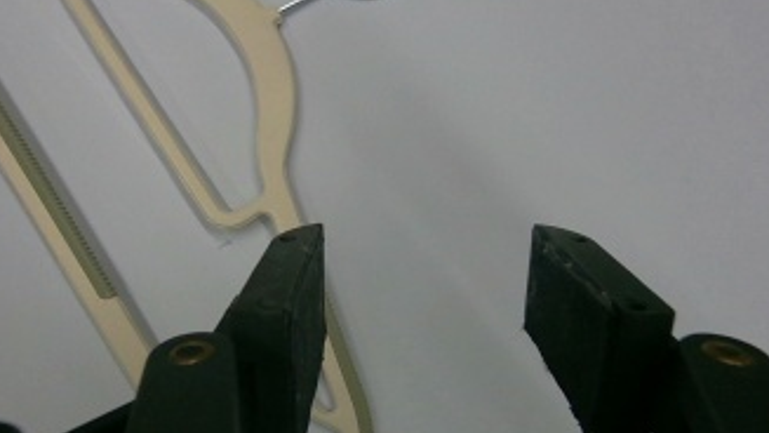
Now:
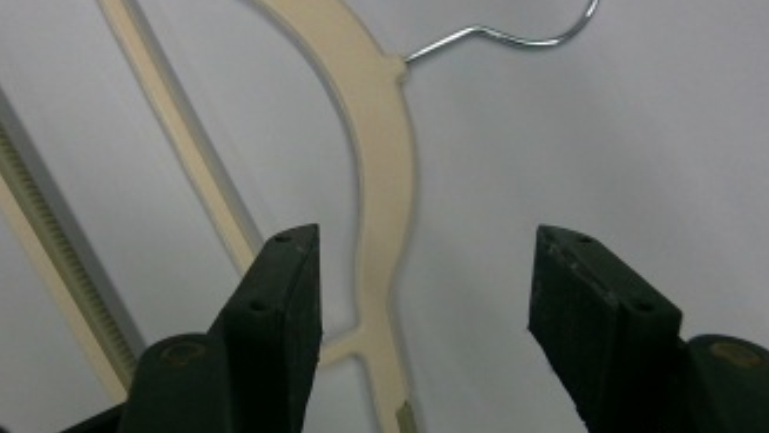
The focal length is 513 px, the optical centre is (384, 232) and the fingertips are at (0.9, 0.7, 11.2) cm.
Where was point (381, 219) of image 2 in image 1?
[272, 111]
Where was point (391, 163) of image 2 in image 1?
[277, 78]
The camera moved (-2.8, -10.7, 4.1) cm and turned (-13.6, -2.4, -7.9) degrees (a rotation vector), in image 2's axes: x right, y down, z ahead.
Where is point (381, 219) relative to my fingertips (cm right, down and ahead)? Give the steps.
Same point in image 1: (272, 111)
Lens distortion: small
Without the rotation = (272, 111) rotated by (13.6, 2.4, 7.9) degrees = (313, -41)
Shift in y = -41 - 219 = -260 px
Pixels from centre = -41 - 232 = -273 px
Depth = (focal length * move down - pixels from centre * move ahead) / shift = (513 * (-10.7) - (-273) * 4.1) / (-260) = (-5489.1 - (-1119.3)) / (-260) = -4369.8 / (-260) = 16.8 cm
Right of the camera = (x - centre x) * depth / focal length = (381 - 384) * 16.8 / 513 = -0.1 cm
Down from the camera = (y - centre y) * depth / focal length = (219 - 232) * 16.8 / 513 = -0.4 cm
Offset = (right, down, depth) - fingertips = (-0.1, -0.4, 16.8) - (0.9, 0.7, 11.2) = (-1.0, -1.1, 5.6) cm
Between the fingers? no
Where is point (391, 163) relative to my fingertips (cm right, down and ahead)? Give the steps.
Same point in image 1: (277, 78)
Lens distortion: small
Without the rotation = (277, 78) rotated by (13.6, 2.4, 7.9) degrees = (322, -80)
Shift in y = -80 - 163 = -243 px
Pixels from centre = -80 - 232 = -312 px
Depth = (focal length * move down - pixels from centre * move ahead) / shift = (513 * (-10.7) - (-312) * 4.1) / (-243) = (-5489.1 - (-1279.2)) / (-243) = -4209.9 / (-243) = 17.3 cm
Right of the camera = (x - centre x) * depth / focal length = (391 - 384) * 17.3 / 513 = 0.2 cm
Down from the camera = (y - centre y) * depth / focal length = (163 - 232) * 17.3 / 513 = -2.3 cm
Offset = (right, down, depth) - fingertips = (0.2, -2.3, 17.3) - (0.9, 0.7, 11.2) = (-0.7, -3.0, 6.1) cm
Between the fingers? no
